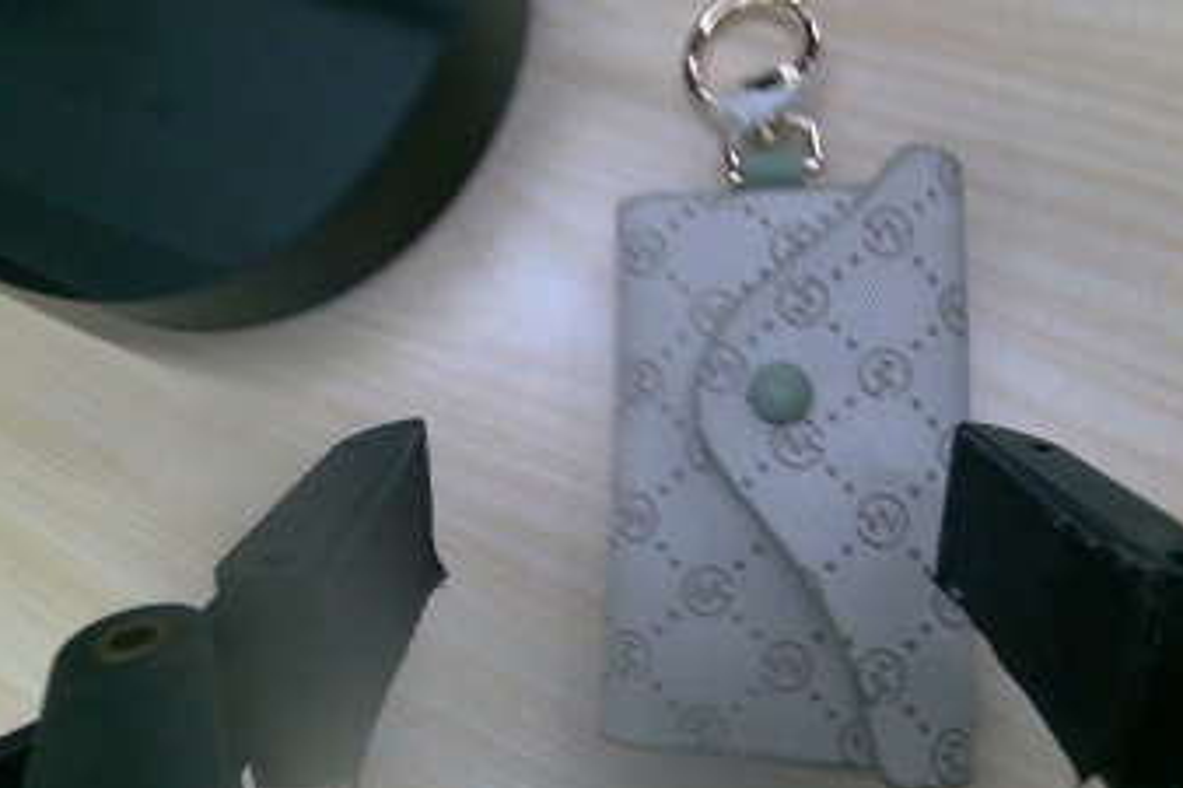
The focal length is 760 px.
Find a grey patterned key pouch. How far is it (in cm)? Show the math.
Position in the image: (792, 656)
Edge pixels: (621, 387), (967, 400)
Size in the image = sqrt((967 - 621)**2 + (400 - 387)**2) = 346 px
True size ~ 5.9 cm
Distance = focal length * true size / size in the image = 760 * 5.9 / 346 = 13.0 cm
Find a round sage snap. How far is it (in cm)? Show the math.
Position in the image: (782, 390)
Edge pixels: (758, 372), (803, 416)
Size in the image = sqrt((803 - 758)**2 + (416 - 372)**2) = 63 px
True size ~ 1.0 cm
Distance = focal length * true size / size in the image = 760 * 1.0 / 63 = 12.1 cm
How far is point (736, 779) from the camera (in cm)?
14.8
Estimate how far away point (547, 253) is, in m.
0.166
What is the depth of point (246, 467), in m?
0.173
